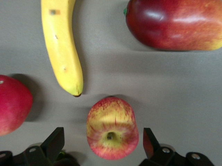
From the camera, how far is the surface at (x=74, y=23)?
Roughly 18.8 centimetres.
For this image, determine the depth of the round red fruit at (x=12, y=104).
Roughly 16.0 centimetres.
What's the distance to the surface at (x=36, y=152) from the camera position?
Roughly 10.1 centimetres.
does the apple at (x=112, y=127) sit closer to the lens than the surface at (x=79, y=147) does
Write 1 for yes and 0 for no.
1
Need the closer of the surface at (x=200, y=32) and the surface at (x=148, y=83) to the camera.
The surface at (x=200, y=32).
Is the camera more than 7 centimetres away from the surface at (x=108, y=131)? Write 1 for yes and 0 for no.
1
